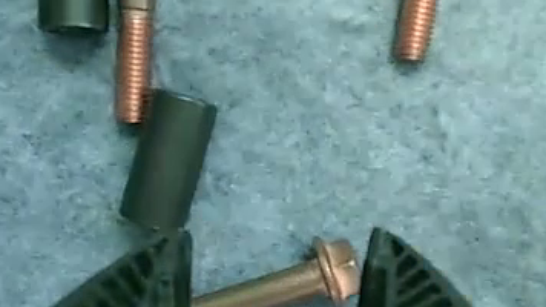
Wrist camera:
The breadth of the sleeve is about 16 mm.
In the real world, the longest dimension of the sleeve is about 35 mm.
The distance between the camera and the sleeve comes out to 171 mm.
